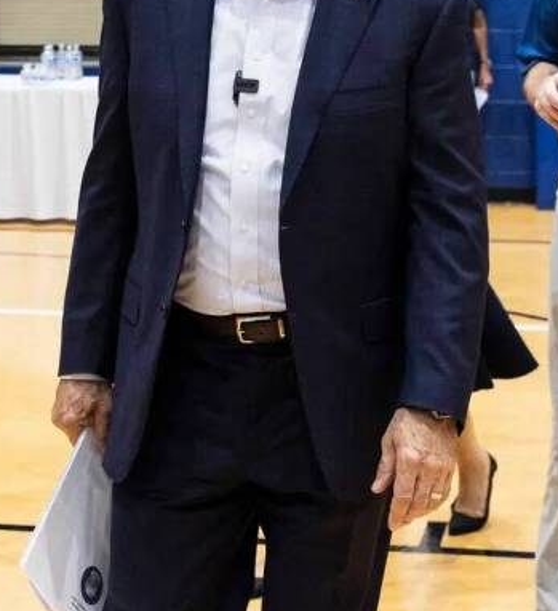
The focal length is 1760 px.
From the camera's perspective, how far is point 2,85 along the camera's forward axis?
10556 mm

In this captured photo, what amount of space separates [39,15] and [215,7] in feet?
32.5

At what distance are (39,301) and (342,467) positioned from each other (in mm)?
5805

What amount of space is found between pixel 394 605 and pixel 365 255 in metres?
1.97

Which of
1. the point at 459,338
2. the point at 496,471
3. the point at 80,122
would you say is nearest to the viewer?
the point at 459,338

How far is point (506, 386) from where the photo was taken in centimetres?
645

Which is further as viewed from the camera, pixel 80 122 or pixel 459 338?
pixel 80 122

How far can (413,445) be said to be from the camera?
241 centimetres

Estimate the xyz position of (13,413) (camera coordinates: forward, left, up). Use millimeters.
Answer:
(6124, 916, -372)

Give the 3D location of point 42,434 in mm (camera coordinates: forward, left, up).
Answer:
(5858, 781, -425)

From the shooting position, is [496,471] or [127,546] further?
[496,471]

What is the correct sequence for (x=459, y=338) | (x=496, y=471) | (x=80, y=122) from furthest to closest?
(x=80, y=122) → (x=496, y=471) → (x=459, y=338)

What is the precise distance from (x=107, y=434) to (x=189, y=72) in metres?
0.57

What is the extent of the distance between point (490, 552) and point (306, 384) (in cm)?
231

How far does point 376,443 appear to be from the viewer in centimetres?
250

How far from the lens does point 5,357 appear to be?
6.97 meters

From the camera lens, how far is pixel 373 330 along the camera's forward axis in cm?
247

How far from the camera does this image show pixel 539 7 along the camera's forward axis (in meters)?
3.57

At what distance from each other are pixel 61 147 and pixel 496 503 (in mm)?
6017

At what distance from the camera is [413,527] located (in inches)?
190

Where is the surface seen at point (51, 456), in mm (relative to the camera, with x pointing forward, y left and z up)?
(5582, 714, -475)

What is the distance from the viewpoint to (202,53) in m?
2.46
